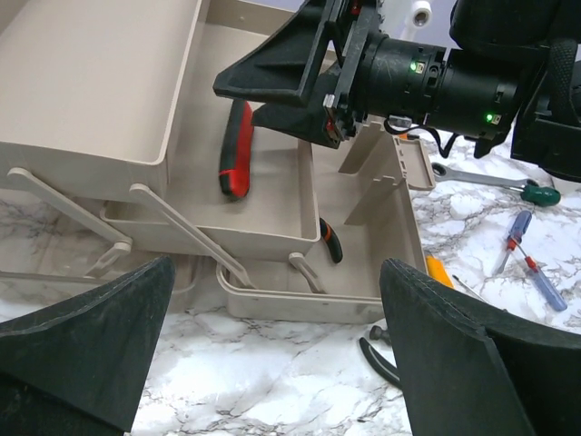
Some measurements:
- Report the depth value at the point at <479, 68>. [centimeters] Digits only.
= 23.2
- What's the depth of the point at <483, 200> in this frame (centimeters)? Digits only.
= 62.1
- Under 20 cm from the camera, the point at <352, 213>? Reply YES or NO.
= NO
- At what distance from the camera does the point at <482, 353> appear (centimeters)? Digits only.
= 7.1
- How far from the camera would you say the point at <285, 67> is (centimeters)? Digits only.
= 25.2
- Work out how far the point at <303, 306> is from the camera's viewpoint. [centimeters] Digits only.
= 34.8
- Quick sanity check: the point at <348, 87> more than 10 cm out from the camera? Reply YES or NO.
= YES
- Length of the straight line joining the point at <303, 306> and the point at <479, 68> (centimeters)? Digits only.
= 24.5
